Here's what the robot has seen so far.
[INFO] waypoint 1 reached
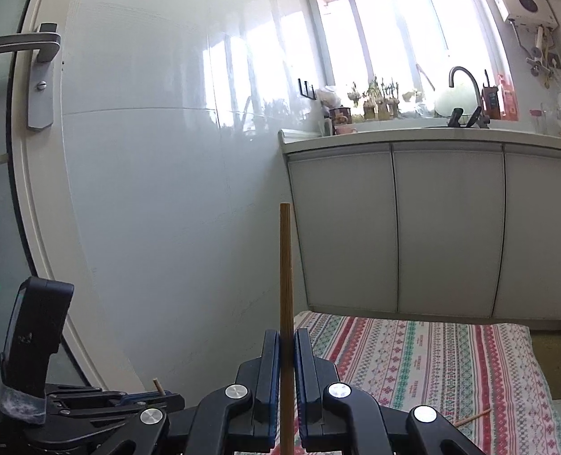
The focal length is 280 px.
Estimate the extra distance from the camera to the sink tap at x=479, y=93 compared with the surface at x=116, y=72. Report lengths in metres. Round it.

approx. 0.49 m

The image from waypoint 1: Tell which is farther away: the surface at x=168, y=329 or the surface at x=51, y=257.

the surface at x=168, y=329

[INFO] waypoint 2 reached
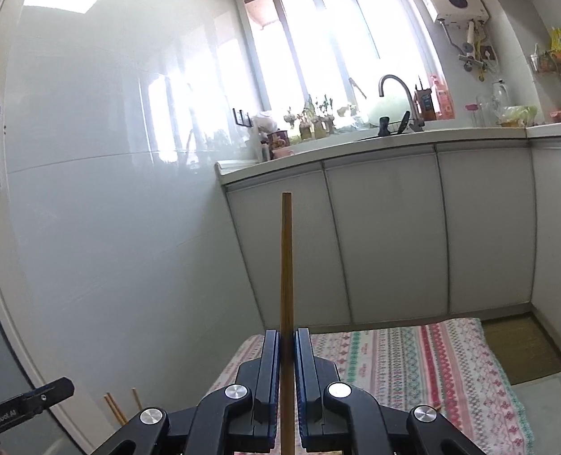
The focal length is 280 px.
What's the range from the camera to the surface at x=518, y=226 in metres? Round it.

approx. 0.75 m

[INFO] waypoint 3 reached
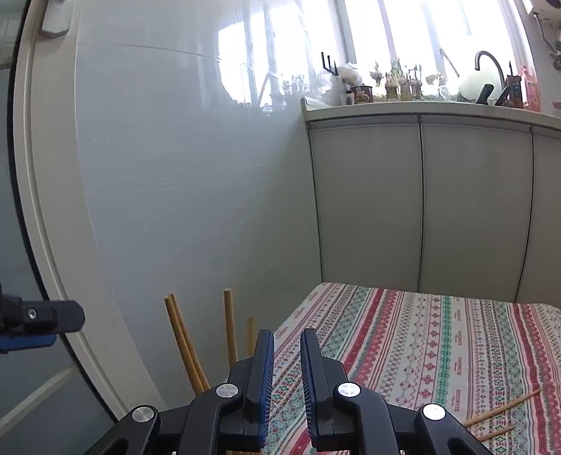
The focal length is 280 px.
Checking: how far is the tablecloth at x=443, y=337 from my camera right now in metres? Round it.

approx. 0.39 m

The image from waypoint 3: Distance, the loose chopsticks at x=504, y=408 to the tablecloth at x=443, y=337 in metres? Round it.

approx. 0.18 m

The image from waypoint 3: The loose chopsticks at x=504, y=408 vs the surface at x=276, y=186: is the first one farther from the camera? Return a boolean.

false

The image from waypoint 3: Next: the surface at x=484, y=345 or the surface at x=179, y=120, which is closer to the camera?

the surface at x=484, y=345

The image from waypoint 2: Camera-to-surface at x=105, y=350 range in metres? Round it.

approx. 0.49 m

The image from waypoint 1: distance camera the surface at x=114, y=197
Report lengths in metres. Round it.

approx. 0.47 m

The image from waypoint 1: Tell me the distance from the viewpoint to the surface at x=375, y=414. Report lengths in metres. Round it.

approx. 0.06 m

